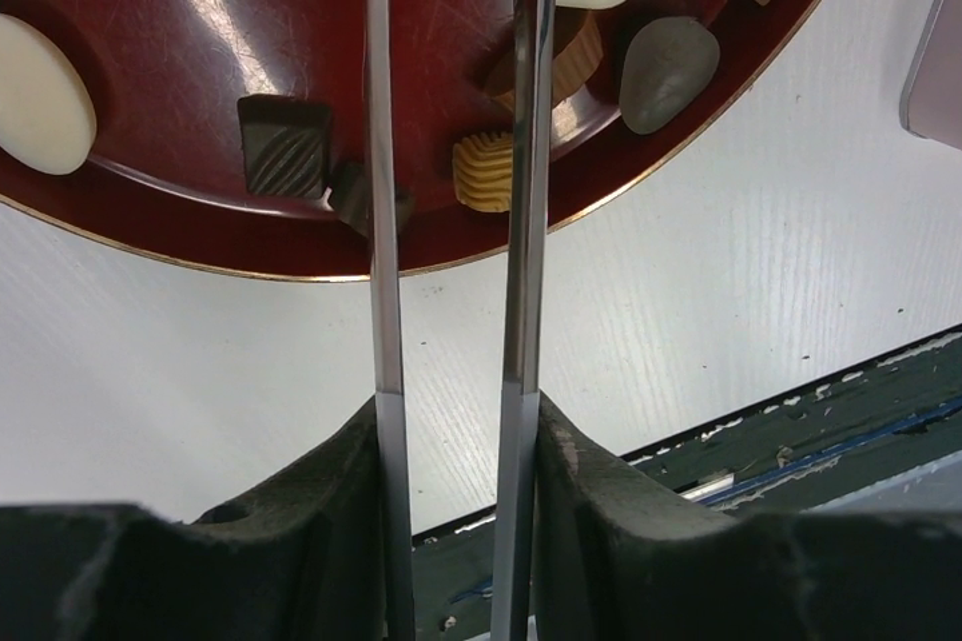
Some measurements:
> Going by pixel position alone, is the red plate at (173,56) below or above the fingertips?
Above.
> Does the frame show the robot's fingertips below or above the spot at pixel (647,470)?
Above.
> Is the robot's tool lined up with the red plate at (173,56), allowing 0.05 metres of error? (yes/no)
No.
